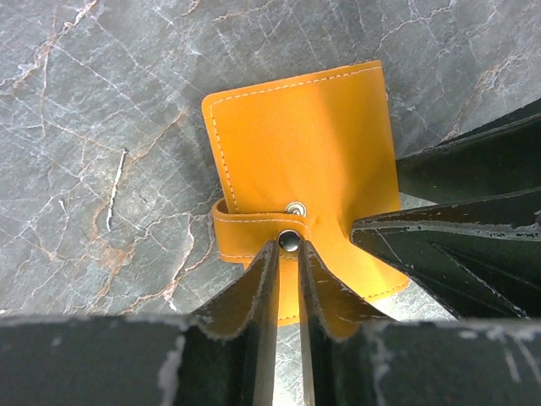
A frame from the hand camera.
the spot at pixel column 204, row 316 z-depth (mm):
77
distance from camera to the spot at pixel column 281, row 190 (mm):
146
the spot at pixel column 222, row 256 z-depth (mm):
154
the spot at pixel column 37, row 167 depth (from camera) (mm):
144
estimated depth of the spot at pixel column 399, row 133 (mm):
169
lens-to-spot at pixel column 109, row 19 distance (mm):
137
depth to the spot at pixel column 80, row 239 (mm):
154
